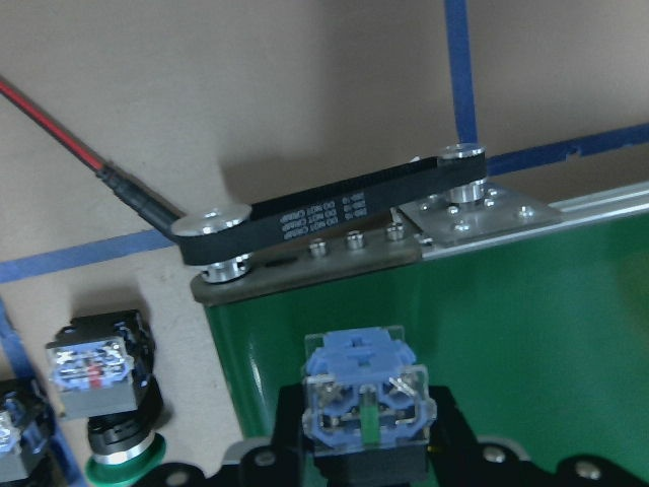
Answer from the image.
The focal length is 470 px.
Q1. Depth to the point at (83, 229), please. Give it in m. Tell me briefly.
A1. Maybe 0.218 metres.

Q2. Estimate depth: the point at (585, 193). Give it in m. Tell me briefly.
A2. Estimated at 0.243 metres.

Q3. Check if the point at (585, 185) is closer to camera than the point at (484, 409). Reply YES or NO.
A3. NO

